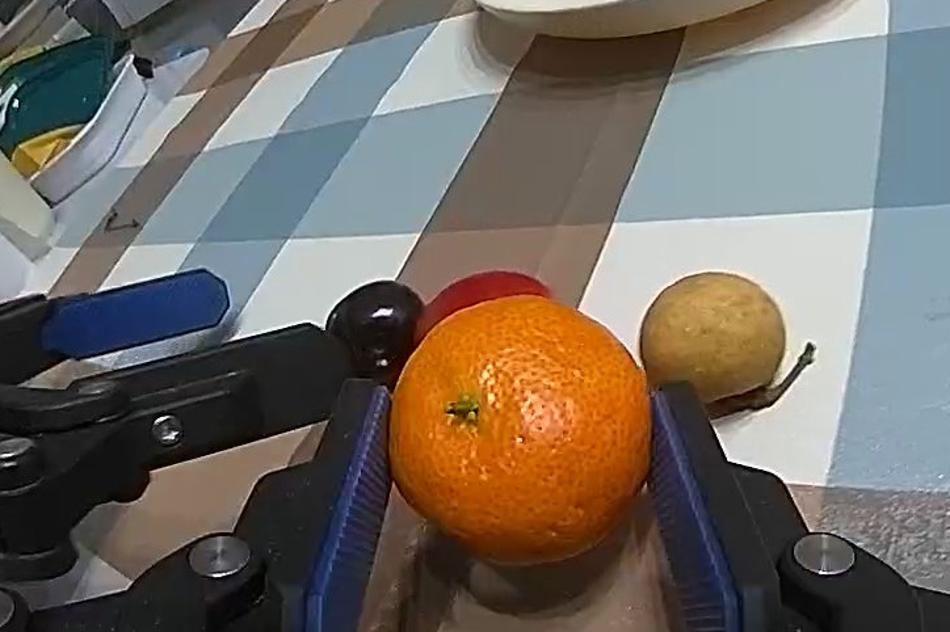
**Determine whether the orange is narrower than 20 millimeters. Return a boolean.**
false

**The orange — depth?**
107 millimeters

